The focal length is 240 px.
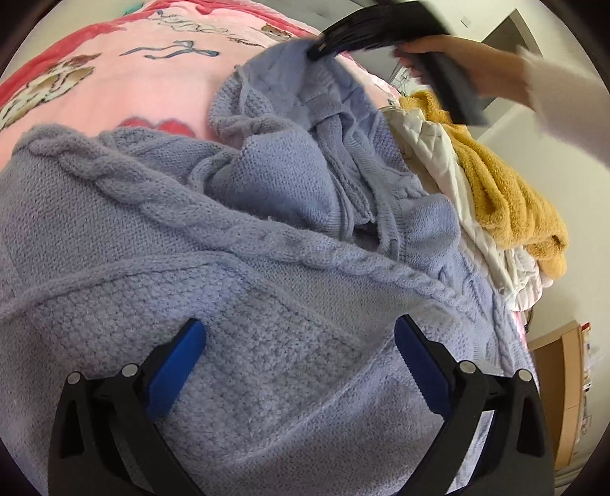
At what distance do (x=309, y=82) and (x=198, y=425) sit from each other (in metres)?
0.36

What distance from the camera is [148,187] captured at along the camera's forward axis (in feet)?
0.26

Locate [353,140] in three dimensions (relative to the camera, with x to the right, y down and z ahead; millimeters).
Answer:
(62, -140, 254)

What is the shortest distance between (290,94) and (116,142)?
0.21 m

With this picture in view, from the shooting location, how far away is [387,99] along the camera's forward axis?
0.58m

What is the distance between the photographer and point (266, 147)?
12.0 cm

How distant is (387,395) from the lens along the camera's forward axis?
109 millimetres

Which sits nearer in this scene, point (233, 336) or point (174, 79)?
point (233, 336)

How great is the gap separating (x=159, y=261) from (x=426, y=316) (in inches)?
6.46

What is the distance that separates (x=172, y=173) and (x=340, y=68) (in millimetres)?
263

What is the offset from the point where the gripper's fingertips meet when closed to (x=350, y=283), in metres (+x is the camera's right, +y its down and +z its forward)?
(0.030, -0.019, 0.010)

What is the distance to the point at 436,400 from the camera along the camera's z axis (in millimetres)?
64

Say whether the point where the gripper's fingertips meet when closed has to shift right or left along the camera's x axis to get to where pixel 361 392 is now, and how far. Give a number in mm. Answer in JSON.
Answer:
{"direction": "right", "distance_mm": 30}

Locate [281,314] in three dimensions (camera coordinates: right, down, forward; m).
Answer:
(-0.010, 0.027, 0.109)

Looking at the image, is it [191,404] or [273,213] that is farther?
[273,213]

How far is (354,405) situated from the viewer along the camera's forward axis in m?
0.10

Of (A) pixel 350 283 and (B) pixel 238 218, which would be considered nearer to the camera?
(B) pixel 238 218

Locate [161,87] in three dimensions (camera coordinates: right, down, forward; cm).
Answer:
(-14.7, -17.7, 16.2)

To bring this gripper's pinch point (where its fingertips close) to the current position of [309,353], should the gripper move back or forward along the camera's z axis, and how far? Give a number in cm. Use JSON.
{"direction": "back", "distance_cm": 2.6}

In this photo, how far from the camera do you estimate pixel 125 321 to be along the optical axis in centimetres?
7.4

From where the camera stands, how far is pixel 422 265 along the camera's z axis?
186 mm

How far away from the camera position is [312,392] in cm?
9.5

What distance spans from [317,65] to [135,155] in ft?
0.87

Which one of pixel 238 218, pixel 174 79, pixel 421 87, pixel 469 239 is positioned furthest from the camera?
pixel 421 87

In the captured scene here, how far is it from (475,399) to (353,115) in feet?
1.04

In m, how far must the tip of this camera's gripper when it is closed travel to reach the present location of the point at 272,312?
0.03

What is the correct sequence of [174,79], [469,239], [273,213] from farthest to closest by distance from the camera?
[469,239]
[174,79]
[273,213]
